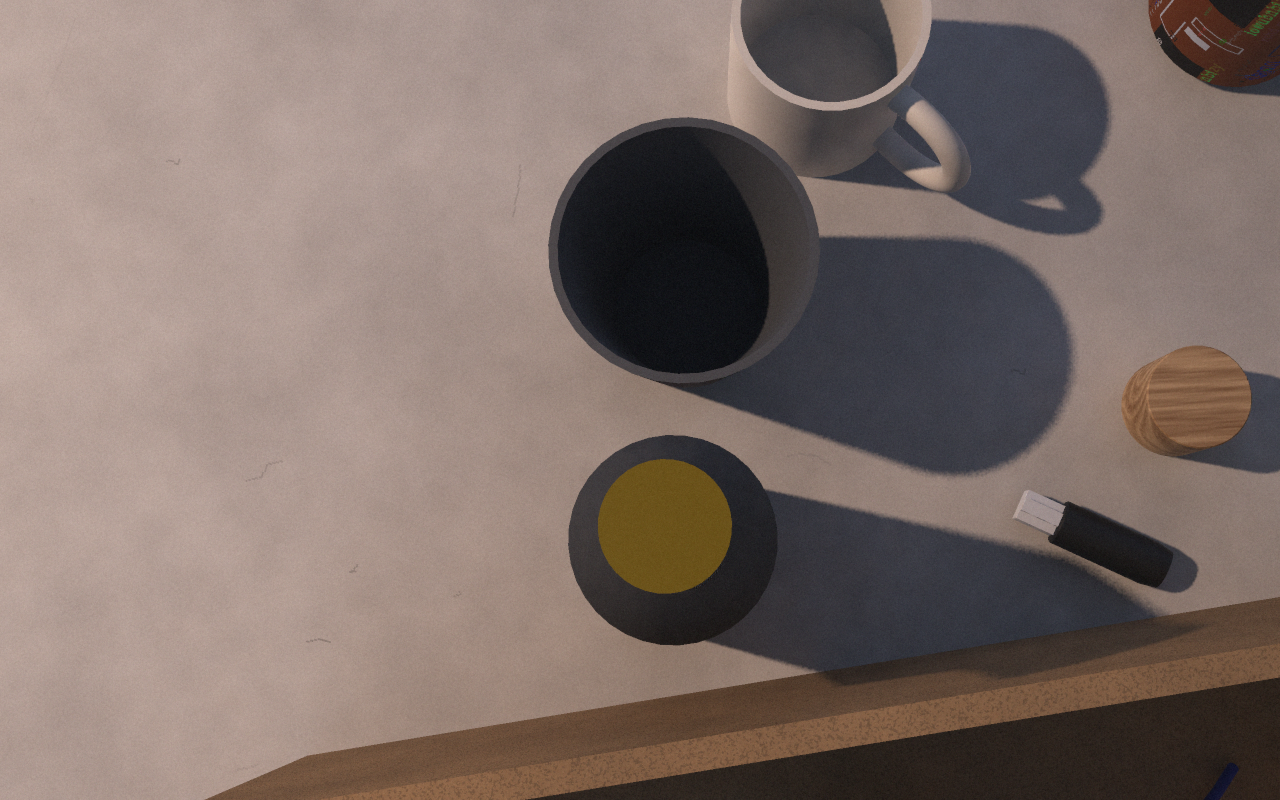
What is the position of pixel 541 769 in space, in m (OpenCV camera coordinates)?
(-0.026, 0.096, 0.383)

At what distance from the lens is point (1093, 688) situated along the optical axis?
38.0cm

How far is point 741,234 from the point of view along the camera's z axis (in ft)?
1.773

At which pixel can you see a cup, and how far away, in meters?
[684,250], 0.568 meters

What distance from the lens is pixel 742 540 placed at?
390mm

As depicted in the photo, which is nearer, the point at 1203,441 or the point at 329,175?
the point at 1203,441

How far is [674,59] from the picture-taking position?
58.2 centimetres

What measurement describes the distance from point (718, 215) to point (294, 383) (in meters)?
0.177

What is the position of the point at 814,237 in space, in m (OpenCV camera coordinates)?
(0.055, -0.051, 0.463)

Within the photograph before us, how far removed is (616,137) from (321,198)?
16.2 cm

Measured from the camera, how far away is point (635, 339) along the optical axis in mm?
564

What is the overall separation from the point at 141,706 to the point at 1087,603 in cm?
35.8

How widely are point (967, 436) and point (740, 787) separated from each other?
157 mm

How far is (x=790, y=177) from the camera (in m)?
0.466

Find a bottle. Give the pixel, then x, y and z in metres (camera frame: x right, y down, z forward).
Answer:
(672, 540), at (0.007, 0.031, 0.328)

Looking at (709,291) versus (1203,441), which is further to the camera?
(709,291)

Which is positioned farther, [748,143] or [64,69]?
[64,69]

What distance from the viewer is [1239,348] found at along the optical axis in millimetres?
559

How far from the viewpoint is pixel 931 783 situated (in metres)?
0.540
